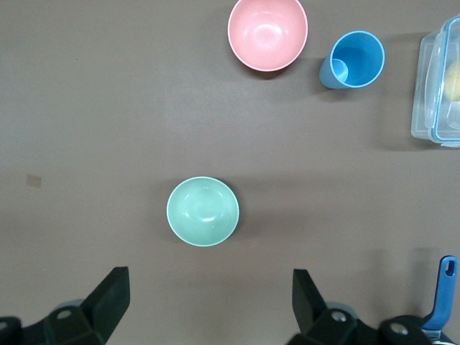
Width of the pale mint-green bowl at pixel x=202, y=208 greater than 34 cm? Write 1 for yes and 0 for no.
0
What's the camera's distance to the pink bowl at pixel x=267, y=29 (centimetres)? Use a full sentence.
Seen from the camera, the pink bowl at pixel x=267, y=29 lies at a depth of 50.0 cm.
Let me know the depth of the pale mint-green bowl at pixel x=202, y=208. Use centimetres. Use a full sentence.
Relative to the camera, the pale mint-green bowl at pixel x=202, y=208 sits at a depth of 56.1 cm.
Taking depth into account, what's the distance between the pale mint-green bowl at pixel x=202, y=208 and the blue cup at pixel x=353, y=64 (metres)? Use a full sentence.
The distance from the pale mint-green bowl at pixel x=202, y=208 to the blue cup at pixel x=353, y=64 is 0.390 m.
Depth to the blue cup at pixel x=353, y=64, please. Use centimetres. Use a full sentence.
The range from the camera to the blue cup at pixel x=353, y=64 is 49.3 cm.
